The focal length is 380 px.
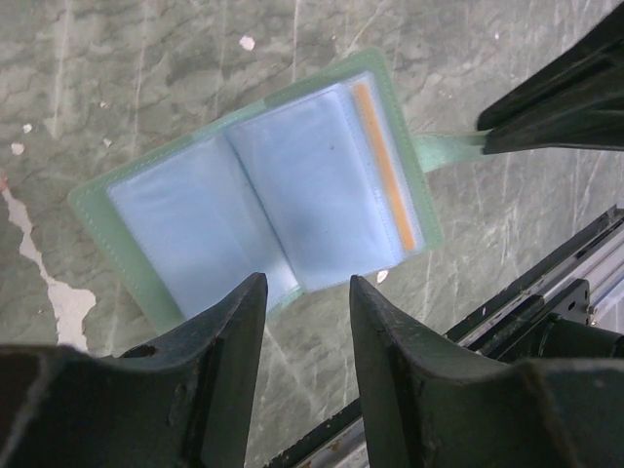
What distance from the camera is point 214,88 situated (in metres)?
0.182

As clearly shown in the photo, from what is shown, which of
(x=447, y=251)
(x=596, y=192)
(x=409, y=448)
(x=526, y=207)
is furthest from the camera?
(x=596, y=192)

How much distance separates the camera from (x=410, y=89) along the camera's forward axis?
0.255 meters

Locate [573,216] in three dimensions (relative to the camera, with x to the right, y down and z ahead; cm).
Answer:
(28.5, -2.1, 40.9)

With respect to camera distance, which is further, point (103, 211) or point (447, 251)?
point (447, 251)

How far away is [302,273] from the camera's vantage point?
7.83 inches

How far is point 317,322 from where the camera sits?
23.0 cm

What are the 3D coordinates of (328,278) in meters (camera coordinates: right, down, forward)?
(0.009, 0.022, 0.197)

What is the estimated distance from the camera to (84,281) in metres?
0.160

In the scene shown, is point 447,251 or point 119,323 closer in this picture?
point 119,323

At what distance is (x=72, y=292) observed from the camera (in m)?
0.158

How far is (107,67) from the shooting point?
15.7 centimetres

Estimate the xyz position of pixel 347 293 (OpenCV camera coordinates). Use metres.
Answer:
(0.023, 0.036, 0.241)

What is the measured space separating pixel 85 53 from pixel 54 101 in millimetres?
24

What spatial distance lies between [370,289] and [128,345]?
0.116 meters

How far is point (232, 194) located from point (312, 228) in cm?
4.1

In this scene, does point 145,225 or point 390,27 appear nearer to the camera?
point 145,225

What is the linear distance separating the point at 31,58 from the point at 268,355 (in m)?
0.172

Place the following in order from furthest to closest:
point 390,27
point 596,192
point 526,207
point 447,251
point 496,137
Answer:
point 596,192 > point 526,207 > point 447,251 > point 390,27 > point 496,137

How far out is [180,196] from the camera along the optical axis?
0.165 m

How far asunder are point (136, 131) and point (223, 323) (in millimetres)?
110

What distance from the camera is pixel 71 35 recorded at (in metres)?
0.149

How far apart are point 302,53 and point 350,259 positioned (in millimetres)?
116
